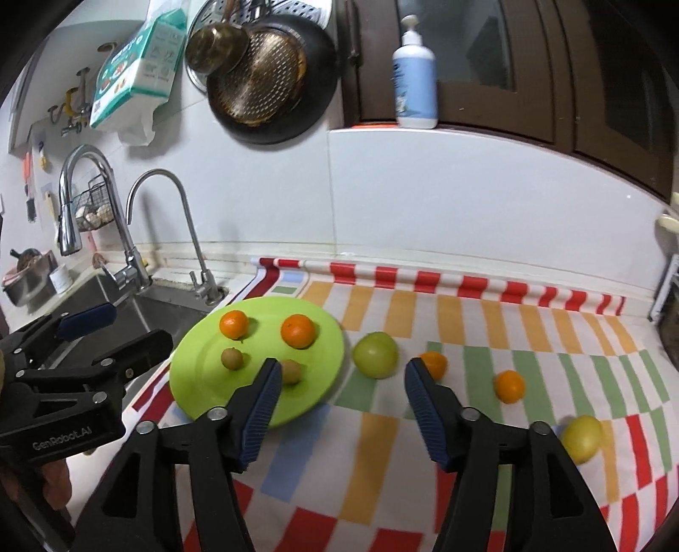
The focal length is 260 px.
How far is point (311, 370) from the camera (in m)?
0.27
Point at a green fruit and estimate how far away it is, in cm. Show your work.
Position in the image: (376, 353)
Endpoints: (352, 355), (398, 355)
Size in pixels = 398 − 352 = 46 px
Actual size ≈ 4.7 cm
Depth = focal length × actual size / size in pixels = 260 × 4.7 / 46 = 26.6 cm
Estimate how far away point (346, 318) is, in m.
0.36
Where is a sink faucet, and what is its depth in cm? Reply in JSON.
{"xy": [208, 290], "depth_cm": 42.7}
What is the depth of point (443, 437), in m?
0.07
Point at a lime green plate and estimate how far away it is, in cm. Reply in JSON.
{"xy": [201, 384], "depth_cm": 25.8}
